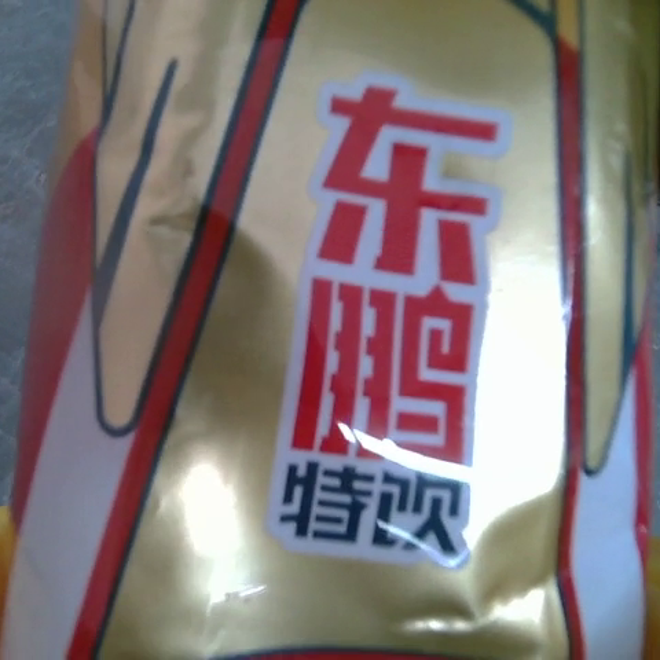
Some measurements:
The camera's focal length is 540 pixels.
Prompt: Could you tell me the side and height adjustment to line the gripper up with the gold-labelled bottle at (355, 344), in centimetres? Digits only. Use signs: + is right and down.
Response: [0.9, -4.5]

